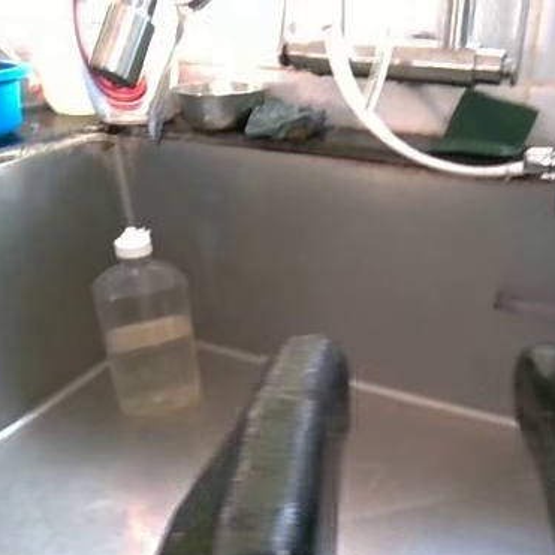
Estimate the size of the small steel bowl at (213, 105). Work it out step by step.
Physical size ≈ 7.1 cm
Opposite edges: (180, 105), (258, 105)
Apparent size = 258 − 180 = 78 px
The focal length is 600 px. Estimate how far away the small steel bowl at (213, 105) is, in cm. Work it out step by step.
Depth = focal length × physical size ÷ apparent size = 600 × 7.1 ÷ 78 = 54.6 cm
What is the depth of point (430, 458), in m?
0.503
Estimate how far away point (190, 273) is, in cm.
59.7
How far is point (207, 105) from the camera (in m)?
0.517
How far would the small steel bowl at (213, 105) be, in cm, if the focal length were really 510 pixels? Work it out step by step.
Depth = focal length × physical size ÷ apparent size = 510 × 7.1 ÷ 78 = 46.4 cm
